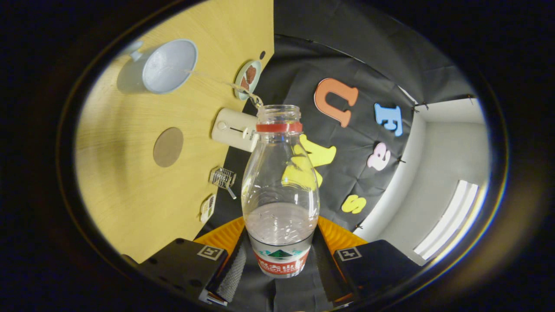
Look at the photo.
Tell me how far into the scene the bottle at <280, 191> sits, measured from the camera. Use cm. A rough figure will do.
roughly 9 cm
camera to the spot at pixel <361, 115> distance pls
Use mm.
roughly 842 mm
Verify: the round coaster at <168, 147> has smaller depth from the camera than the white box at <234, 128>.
yes
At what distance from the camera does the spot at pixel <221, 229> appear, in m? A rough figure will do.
roughly 0.10 m
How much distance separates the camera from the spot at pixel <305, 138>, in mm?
roughly 832 mm
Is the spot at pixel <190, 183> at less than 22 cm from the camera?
no
